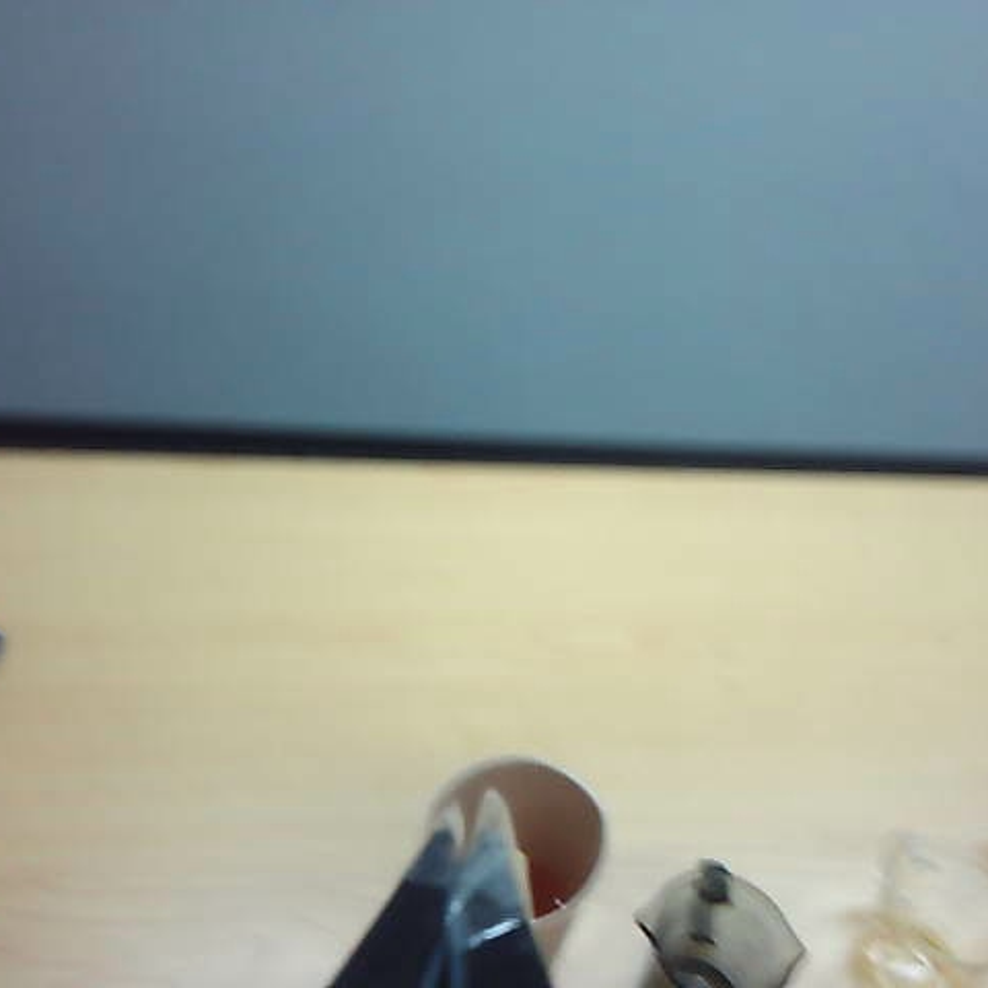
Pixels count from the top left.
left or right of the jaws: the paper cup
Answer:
right
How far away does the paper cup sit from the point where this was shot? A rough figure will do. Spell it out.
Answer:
forty centimetres
